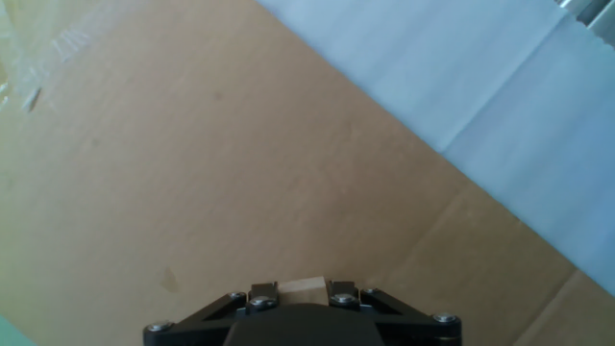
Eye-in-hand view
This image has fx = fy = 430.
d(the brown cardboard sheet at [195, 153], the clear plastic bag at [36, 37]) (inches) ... 5.7
